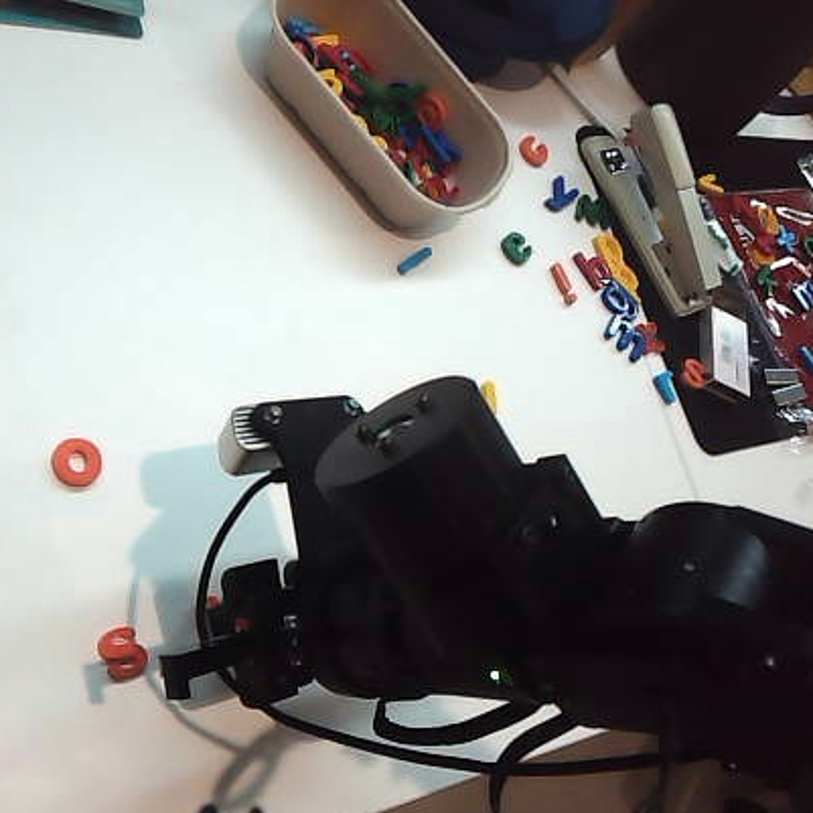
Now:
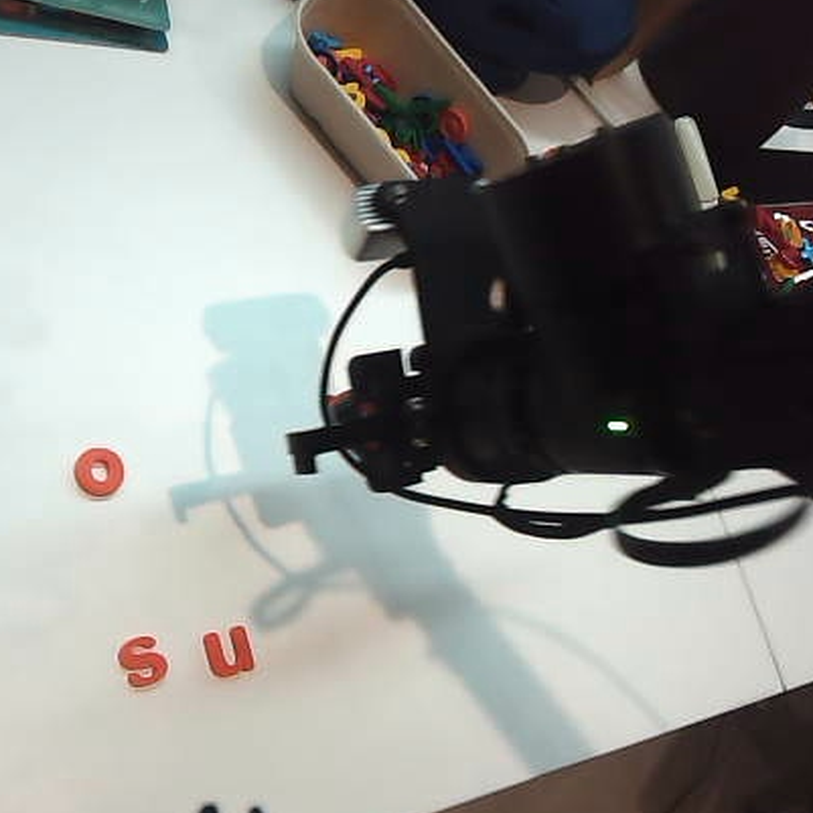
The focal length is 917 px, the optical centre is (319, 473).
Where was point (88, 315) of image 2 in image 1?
[63, 304]
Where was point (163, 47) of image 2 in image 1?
[138, 33]
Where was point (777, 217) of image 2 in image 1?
[753, 205]
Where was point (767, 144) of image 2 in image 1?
[744, 131]
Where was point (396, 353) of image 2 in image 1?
moved
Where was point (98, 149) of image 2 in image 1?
[72, 136]
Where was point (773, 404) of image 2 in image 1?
moved
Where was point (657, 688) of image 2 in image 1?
hidden
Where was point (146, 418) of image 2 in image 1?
[124, 408]
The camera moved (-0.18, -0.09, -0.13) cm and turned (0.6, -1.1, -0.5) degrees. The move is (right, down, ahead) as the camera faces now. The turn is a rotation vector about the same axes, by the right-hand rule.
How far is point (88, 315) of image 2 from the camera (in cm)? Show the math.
Match in image 1: (63, 304)
Lens distortion: small
Corrected for the turn = (63, 304) rotated by (-0.6, 1.1, 0.5) degrees = (84, 313)
Parallax in x = 84 - 88 = -4 px, too small to triangulate
Estimated depth ≈ 49.5 cm
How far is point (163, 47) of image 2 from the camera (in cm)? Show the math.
Match in image 1: (138, 33)
Lens distortion: small
Corrected for the turn = (138, 33) rotated by (-0.6, 1.1, 0.5) degrees = (161, 45)
Parallax in x = 161 - 163 = -2 px, too small to triangulate
Estimated depth ≈ 58.0 cm
